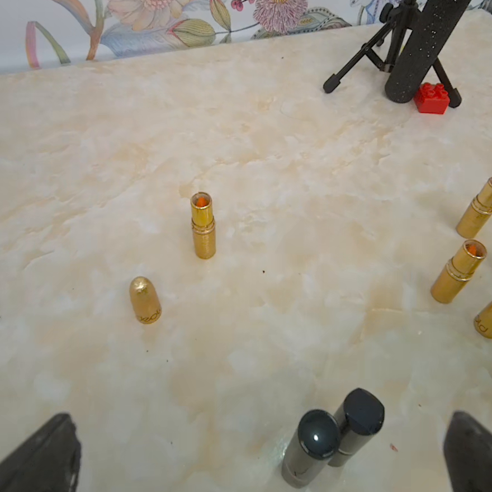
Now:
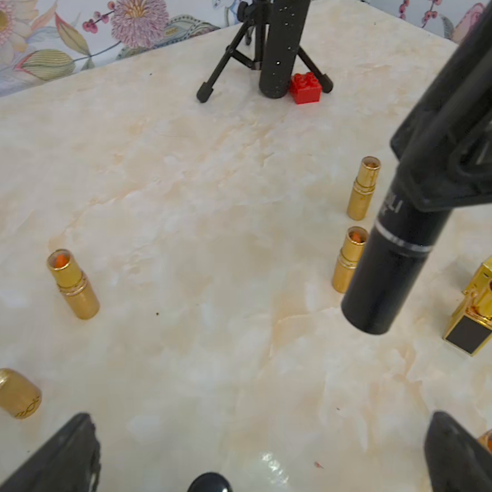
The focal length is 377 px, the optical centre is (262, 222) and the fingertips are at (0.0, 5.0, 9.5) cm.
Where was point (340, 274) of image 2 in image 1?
[444, 283]
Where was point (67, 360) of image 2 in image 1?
[184, 288]
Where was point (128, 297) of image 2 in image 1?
[240, 250]
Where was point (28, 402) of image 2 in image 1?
[152, 311]
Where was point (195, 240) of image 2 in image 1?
[305, 216]
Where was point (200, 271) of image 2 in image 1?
[306, 245]
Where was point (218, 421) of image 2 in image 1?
[306, 379]
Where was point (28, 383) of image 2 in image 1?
[155, 296]
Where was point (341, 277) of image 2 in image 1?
[444, 286]
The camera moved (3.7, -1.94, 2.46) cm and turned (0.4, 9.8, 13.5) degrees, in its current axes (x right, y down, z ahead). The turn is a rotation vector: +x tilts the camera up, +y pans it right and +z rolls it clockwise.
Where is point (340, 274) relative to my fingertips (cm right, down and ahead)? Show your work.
In image 1: (444, 283)
Lens distortion: small
Corrected for the turn = (444, 283) rotated by (-0.4, -9.8, -13.5) degrees = (379, 248)
Shift in x = 379 - 340 = 39 px
Pixels from centre = 379 - 262 = 117 px
Depth = (focal length × move right - pixels from centre × move ahead) / shift = (377 × 3.7 - 117 × 2.46) / 39 = (1394.9 - 287.82) / 39 = 1107.08 / 39 = 28.4 cm
Right of the camera ≈ 5.8 cm
Down from the camera ≈ 3.6 cm
From the fingertips = (right, down, depth) - fingertips = (5.8, 3.6, 28.4) - (0.0, 5.0, 9.5) = (5.8, -1.4, 18.9) cm
Between the fingers? no
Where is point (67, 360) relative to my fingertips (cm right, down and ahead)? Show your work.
In image 1: (184, 288)
Lens distortion: small
Corrected for the turn = (184, 288) rotated by (-0.4, -9.8, -13.5) degrees = (133, 319)
Shift in x = 133 - 67 = 66 px
Pixels from centre = 133 - 262 = -129 px
Depth = (focal length × move right - pixels from centre × move ahead) / shift = (377 × 3.7 - (-129) × 2.46) / 66 = (1394.9 - (-317.34)) / 66 = 1712.24 / 66 = 25.9 cm
Right of the camera ≈ -13.4 cm
Down from the camera ≈ 8.9 cm
From the fingertips = (right, down, depth) - fingertips = (-13.4, 8.9, 25.9) - (0.0, 5.0, 9.5) = (-13.4, 3.9, 16.4) cm
Between the fingers? no
